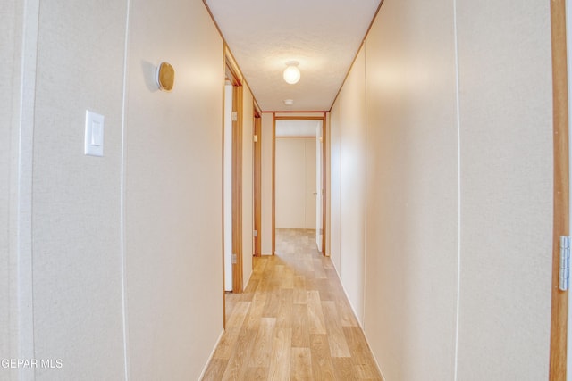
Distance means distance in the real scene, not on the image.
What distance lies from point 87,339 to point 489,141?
116 cm

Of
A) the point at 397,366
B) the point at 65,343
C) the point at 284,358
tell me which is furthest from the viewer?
the point at 284,358

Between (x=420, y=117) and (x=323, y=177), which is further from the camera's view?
(x=323, y=177)

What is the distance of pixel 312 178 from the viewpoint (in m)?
7.05

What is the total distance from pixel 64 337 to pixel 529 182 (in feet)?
3.64

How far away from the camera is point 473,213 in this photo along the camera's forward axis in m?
0.82

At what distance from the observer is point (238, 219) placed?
3021mm

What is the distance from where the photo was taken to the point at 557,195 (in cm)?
57

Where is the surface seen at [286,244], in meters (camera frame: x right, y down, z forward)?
(0.01, 1.02, 5.54)

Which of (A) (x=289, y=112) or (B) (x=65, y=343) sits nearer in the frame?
(B) (x=65, y=343)

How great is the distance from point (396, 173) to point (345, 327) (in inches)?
58.5

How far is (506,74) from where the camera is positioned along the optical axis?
69cm

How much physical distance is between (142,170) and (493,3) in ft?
3.76

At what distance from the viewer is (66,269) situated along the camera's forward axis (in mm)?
688

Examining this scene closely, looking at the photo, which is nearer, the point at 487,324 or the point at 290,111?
the point at 487,324

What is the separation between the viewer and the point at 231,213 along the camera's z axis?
9.88ft

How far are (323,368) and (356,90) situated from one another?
216 centimetres

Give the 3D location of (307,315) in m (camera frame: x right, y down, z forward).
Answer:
(0.19, 1.11, 2.57)

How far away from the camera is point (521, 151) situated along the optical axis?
0.65 m

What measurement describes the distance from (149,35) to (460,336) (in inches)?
57.7

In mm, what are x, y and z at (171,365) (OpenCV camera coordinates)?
(-506, 772, 1283)

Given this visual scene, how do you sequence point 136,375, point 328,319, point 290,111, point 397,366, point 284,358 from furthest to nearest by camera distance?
point 290,111
point 328,319
point 284,358
point 397,366
point 136,375

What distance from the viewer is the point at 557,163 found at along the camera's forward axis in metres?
0.57
